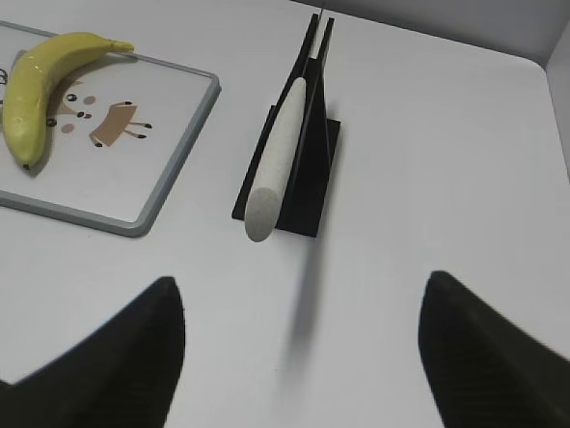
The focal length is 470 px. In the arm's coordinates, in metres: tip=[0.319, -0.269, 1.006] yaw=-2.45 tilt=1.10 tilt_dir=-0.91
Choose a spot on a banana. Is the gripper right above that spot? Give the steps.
Banana: pixel (41, 67)
Going straight down, the gripper lands: below the image
Gap right in the image ≈ -0.224 m
Gap up in the image ≈ 0.323 m
Image right, in the arm's axes = (cos(yaw), sin(yaw)) = (cos(-2.45), sin(-2.45)) = (-0.770, -0.638)
Image up, in the arm's axes = (-sin(yaw), cos(yaw)) = (0.638, -0.770)
Move = gap right · image right + gap up · image up = -0.224 · (-0.770, -0.638) + 0.323 · (0.638, -0.770) = (0.379, -0.106) m
New position = tip + move = (0.319, -0.269) + (0.379, -0.106) = (0.698, -0.375) m
Distance to move = √(0.379² + (-0.106)²) = 0.394 m
Lined up (within 0.02 m)? 0.394 ≥ 0.02, so no
